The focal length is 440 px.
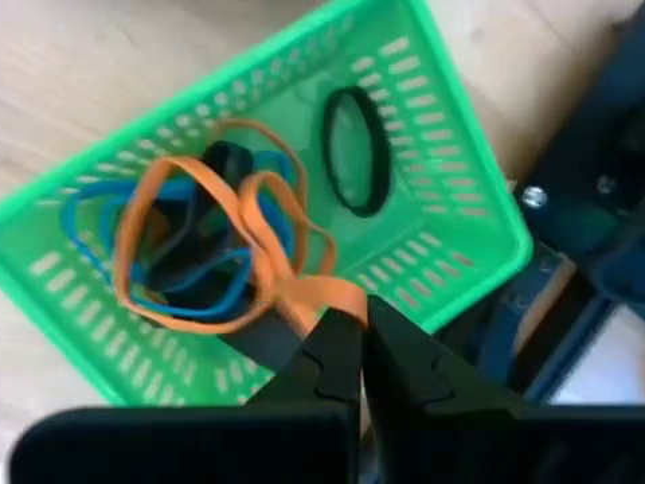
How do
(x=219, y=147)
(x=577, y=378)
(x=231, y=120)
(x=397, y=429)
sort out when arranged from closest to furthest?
(x=397, y=429), (x=219, y=147), (x=231, y=120), (x=577, y=378)

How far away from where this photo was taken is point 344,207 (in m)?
0.20

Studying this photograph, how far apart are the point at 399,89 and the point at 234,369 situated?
0.444 ft

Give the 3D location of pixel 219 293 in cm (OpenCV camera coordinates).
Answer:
(-3.9, 2.0, 16.5)

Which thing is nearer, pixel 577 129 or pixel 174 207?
pixel 174 207

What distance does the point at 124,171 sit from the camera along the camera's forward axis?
0.14m

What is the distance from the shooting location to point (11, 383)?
0.18 meters

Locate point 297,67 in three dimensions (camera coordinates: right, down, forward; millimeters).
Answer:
(-9, -66, 166)

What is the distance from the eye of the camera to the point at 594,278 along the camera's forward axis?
0.676 feet

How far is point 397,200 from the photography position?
0.679 ft

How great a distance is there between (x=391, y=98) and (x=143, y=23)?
101 millimetres

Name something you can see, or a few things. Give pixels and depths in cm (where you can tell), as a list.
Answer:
- orange band (297, 289)
- green basket (458, 256): 18.2 cm

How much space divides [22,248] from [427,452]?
0.13 m

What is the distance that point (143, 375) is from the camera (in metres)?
0.15

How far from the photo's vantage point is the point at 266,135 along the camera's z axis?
0.18 meters

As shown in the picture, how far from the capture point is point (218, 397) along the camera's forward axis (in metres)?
0.18

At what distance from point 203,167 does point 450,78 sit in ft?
0.28

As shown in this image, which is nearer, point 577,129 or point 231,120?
point 231,120
